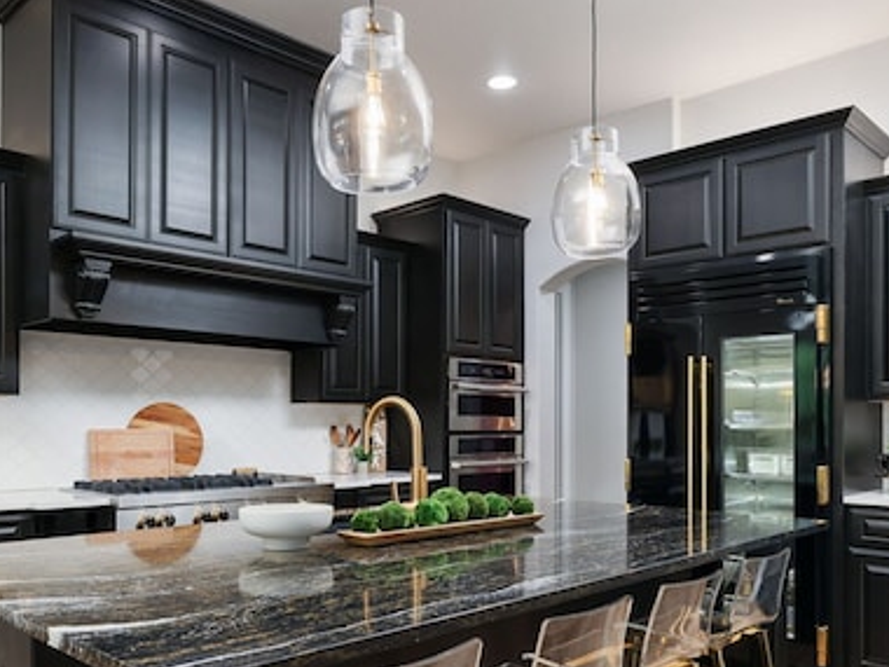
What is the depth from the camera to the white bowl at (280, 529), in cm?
213.5
